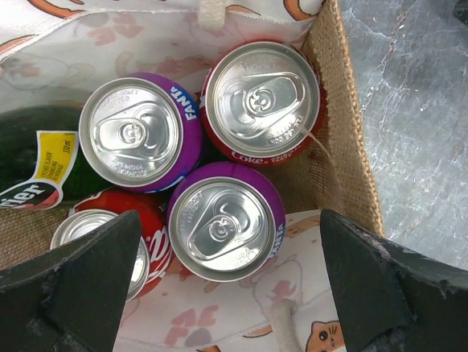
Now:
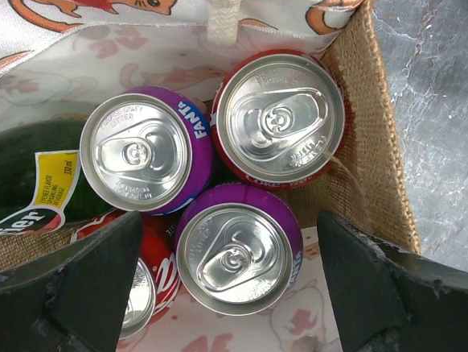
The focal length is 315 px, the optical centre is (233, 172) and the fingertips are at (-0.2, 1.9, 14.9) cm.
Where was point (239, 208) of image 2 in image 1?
[226, 183]
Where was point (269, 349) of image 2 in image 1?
[252, 315]
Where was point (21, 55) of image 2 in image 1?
[26, 38]
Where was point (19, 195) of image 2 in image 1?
[19, 169]
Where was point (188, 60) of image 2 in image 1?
[179, 50]
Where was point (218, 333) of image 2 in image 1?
[205, 305]
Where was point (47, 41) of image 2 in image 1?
[50, 26]
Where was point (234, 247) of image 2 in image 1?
[222, 218]
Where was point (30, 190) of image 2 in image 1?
[28, 166]
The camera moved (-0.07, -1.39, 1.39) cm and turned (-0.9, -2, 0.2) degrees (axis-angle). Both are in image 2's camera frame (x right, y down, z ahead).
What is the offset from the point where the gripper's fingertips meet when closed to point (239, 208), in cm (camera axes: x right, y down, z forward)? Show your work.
Match in image 1: (226, 183)
Lens distortion: small
Corrected for the turn = (226, 183) rotated by (0.9, 2, -0.2) degrees = (237, 178)
Disparity in y = 178 − 208 = -30 px
Pixels from centre = 178 − 172 = 6 px
Depth = (focal length × move down − pixels from centre × move ahead) / disparity = (315 × (-1.39) − 6 × 1.39) / (-30) = (-437.85 − 8.34) / (-30) = -446.19 / (-30) = 14.9 cm
Right of the camera = (x − centre x) × depth / focal length = (239 − 233) × 14.9 / 315 = 0.3 cm
Down from the camera = (y − centre y) × depth / focal length = (208 − 172) × 14.9 / 315 = 1.7 cm
Offset = (right, down, depth) − fingertips = (0.3, 1.7, 14.9) − (-0.2, 1.9, 14.9) = (0.5, -0.2, 0.0) cm
Between the fingers? yes
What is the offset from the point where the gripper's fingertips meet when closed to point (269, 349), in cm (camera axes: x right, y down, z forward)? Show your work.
Match in image 1: (252, 315)
Lens distortion: small
Corrected for the turn = (252, 315) rotated by (0.9, 2, -0.2) degrees = (263, 309)
Disparity in y = 309 − 349 = -40 px
Pixels from centre = 309 − 172 = 137 px
Depth = (focal length × move down − pixels from centre × move ahead) / disparity = (315 × (-1.39) − 137 × 1.39) / (-40) = (-437.85 − 190.43) / (-40) = -628.28 / (-40) = 15.7 cm
Right of the camera = (x − centre x) × depth / focal length = (269 − 233) × 15.7 / 315 = 1.8 cm
Down from the camera = (y − centre y) × depth / focal length = (349 − 172) × 15.7 / 315 = 8.8 cm
Offset = (right, down, depth) − fingertips = (1.8, 8.8, 15.7) − (-0.2, 1.9, 14.9) = (2.0, 6.9, 0.8) cm
Between the fingers? no
